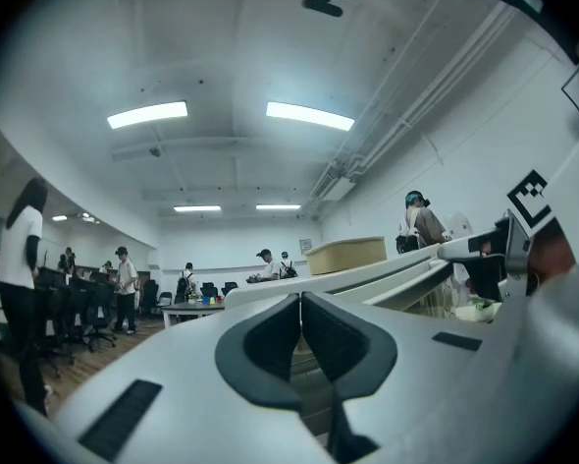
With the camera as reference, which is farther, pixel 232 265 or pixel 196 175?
pixel 232 265

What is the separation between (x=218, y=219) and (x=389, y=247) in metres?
4.491

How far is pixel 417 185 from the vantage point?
188.8 cm

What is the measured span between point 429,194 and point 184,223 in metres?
5.774

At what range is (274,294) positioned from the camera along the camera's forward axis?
5.66 inches

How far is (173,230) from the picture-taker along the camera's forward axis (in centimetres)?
380.2

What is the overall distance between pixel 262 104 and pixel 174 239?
164.02 inches

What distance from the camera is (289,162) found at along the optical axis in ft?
9.808

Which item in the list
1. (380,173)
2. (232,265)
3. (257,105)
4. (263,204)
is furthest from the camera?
(232,265)

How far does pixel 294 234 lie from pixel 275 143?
292.5 centimetres

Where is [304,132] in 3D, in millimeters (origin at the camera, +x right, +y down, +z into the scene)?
(268, -1821, 2361)

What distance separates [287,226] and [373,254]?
4.578 m

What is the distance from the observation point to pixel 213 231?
163.30 inches

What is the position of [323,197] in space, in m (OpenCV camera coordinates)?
(0.866, -0.893, 3.657)

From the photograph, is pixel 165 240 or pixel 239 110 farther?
pixel 165 240

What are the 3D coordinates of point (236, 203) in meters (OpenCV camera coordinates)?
(-1.540, -0.809, 4.160)

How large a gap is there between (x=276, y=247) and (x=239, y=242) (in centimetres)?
109.9

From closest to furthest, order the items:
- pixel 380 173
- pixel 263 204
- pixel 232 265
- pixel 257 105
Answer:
1. pixel 257 105
2. pixel 380 173
3. pixel 263 204
4. pixel 232 265

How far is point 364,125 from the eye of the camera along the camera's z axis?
210.4 cm

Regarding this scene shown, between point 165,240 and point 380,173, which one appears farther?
point 165,240

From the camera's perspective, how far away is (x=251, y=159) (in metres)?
2.795

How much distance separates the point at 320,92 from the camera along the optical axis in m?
1.749

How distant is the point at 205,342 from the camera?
5.1 centimetres
